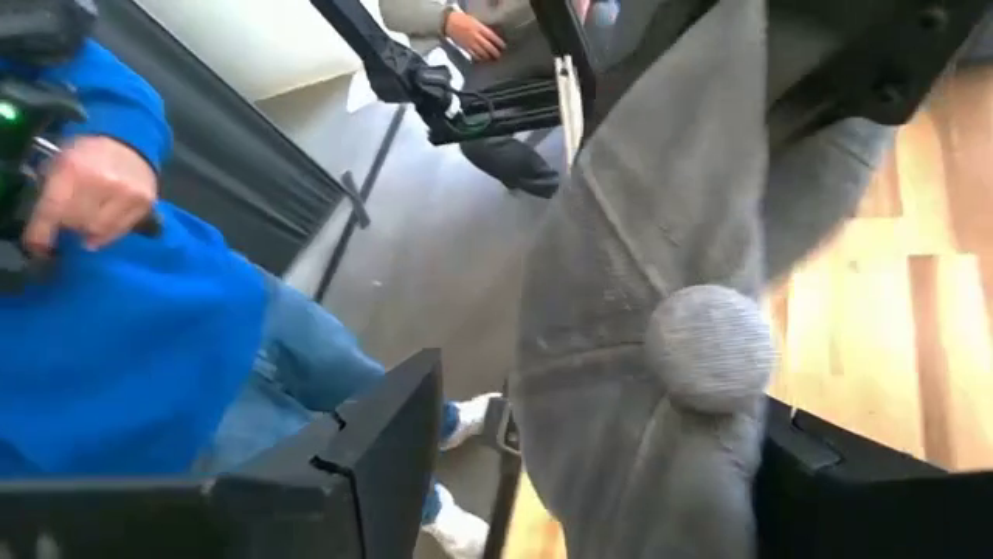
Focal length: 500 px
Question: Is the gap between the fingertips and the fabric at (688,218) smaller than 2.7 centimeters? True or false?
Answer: False.

